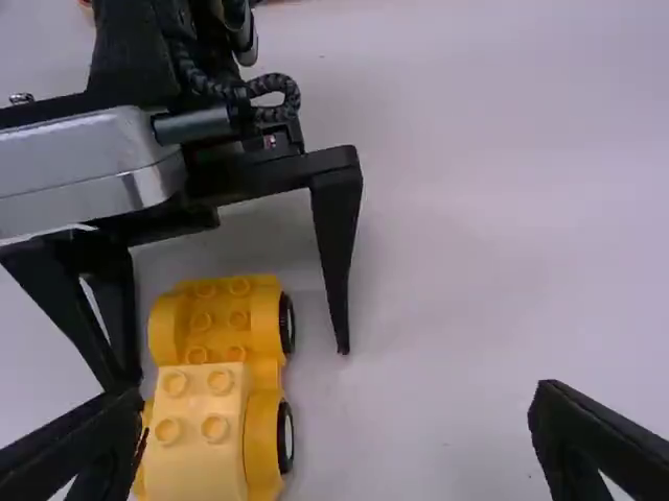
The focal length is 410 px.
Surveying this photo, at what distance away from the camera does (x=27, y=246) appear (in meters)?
0.148

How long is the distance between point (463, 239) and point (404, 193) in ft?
0.146

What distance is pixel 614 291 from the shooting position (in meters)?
0.201

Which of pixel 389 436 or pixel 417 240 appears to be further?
pixel 417 240

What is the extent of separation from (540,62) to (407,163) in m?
0.143

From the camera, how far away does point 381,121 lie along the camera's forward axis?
0.274 meters

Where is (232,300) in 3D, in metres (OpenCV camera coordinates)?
(-0.046, 0.020, 0.184)

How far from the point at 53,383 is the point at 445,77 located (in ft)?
0.993

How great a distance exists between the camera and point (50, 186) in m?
0.094

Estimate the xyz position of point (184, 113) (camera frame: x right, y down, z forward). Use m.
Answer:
(-0.041, -0.039, 0.112)

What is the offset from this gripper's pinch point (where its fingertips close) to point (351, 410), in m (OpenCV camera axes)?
(0.006, 0.033, 0.085)

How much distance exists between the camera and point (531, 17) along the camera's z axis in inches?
12.95

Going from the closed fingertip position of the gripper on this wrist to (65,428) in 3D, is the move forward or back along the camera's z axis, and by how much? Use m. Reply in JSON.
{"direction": "back", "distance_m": 0.024}

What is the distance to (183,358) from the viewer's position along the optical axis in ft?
0.567

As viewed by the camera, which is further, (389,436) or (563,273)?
(563,273)

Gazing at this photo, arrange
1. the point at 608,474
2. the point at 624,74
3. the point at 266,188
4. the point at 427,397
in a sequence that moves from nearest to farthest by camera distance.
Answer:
the point at 608,474
the point at 266,188
the point at 427,397
the point at 624,74

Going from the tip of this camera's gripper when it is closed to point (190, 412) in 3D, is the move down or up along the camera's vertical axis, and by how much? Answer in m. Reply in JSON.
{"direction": "down", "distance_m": 0.021}

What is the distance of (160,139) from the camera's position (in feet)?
0.347

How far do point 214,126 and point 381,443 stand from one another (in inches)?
5.48

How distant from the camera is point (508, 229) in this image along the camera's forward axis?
224 millimetres

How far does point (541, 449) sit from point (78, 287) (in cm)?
16.6

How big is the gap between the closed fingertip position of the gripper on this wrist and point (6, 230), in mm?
89

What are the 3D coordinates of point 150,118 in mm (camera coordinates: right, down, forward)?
(-47, -35, 103)

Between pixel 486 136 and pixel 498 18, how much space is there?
14.0 centimetres

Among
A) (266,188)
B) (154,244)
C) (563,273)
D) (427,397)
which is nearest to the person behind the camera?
(266,188)

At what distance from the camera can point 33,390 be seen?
0.192 meters

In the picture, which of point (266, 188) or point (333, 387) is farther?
point (333, 387)
